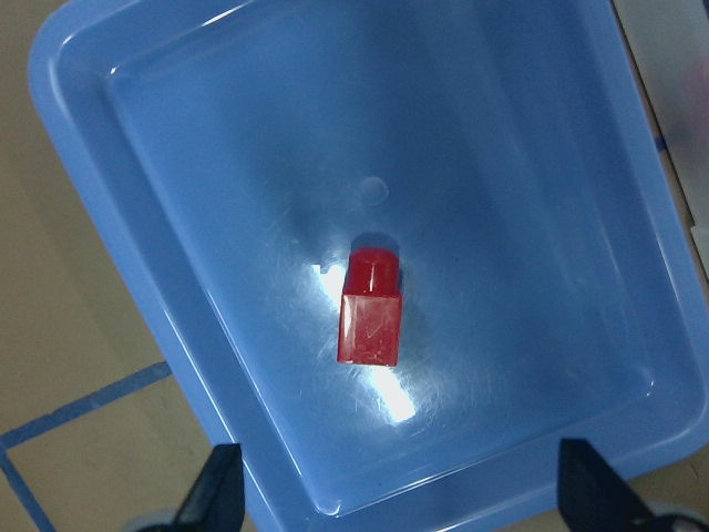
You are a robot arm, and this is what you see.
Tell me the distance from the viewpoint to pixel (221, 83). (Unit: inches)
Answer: 10.5 in.
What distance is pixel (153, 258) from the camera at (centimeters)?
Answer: 26.1 cm.
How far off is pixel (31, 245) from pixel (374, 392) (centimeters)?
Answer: 20.8 cm.
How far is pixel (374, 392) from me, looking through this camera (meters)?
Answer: 0.296 m.
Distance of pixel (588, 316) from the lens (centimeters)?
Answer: 28.6 cm.
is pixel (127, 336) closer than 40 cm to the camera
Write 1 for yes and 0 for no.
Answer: 1
